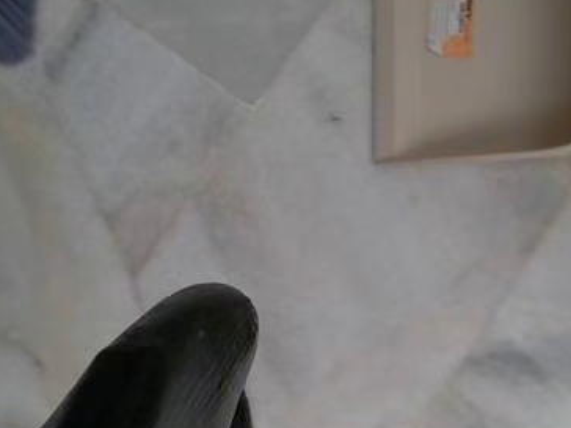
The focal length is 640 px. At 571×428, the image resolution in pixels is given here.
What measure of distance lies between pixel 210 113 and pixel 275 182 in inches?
3.86

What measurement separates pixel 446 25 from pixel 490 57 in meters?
0.056

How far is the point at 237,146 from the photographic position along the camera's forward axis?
2.239 ft

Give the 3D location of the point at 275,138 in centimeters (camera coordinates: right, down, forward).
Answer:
(-0.9, -7.8, 68.2)

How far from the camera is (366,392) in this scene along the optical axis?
26.04 inches

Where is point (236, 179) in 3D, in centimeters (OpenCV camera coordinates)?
(-5.0, -3.5, 68.0)

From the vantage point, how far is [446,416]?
0.659 m

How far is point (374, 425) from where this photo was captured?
2.161ft

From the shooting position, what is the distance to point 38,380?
0.663 m

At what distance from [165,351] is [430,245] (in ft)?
2.040

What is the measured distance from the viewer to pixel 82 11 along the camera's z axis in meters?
0.690

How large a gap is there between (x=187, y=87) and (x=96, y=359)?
2.078 ft

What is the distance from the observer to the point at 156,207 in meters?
0.678

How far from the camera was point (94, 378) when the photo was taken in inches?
2.79

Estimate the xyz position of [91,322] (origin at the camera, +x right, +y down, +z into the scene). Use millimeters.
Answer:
(-199, 113, 668)

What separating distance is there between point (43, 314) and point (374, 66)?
429 mm

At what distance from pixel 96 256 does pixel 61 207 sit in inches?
2.40

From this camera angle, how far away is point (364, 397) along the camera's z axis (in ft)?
2.169
